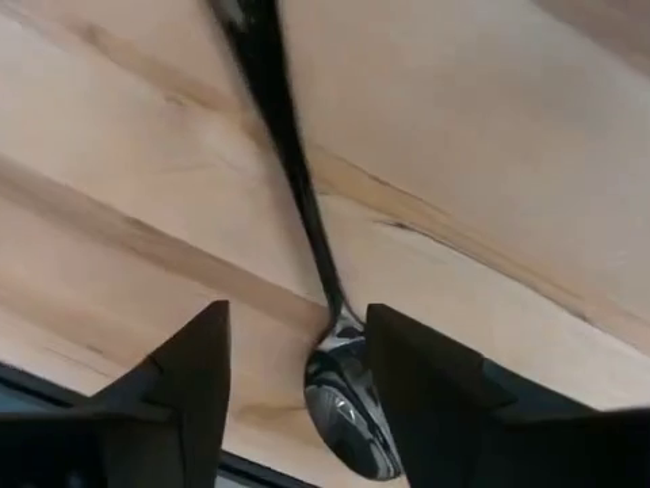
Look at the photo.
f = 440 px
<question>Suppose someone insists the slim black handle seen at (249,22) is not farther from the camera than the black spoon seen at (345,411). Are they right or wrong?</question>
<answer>right</answer>
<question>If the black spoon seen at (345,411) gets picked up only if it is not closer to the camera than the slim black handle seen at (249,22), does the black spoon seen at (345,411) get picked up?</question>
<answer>yes</answer>
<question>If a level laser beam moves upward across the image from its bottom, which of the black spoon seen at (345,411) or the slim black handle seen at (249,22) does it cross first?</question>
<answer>the black spoon</answer>
